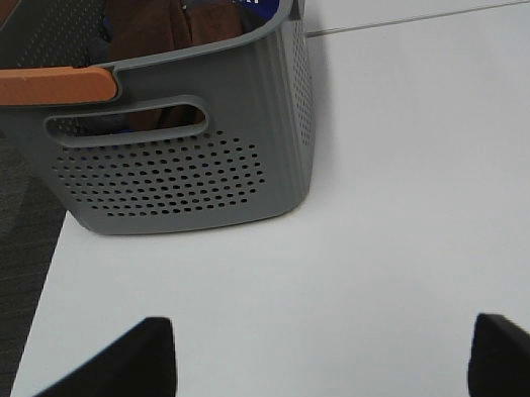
Q1. State the gripper-frame displacement from the fingertips to the orange handle located at (48, 85).
1) 179 mm left, 37 mm up and 248 mm forward
2) 179 mm right, 37 mm down and 248 mm forward
3) 179 mm left, 37 mm down and 248 mm forward
4) 179 mm right, 37 mm up and 248 mm forward
A1. 1) 179 mm left, 37 mm up and 248 mm forward

